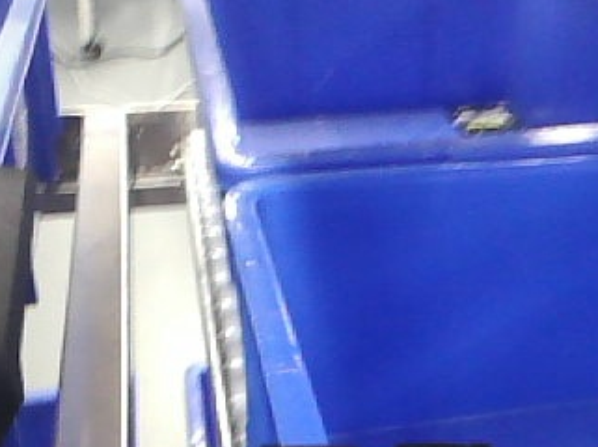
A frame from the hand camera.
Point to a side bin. (15,43)
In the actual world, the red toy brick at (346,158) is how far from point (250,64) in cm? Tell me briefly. I can't answer that: there isn't a red toy brick in the photo.
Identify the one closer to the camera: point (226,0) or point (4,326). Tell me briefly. Weighing point (226,0) against point (4,326) for camera distance, the nearer is point (4,326).
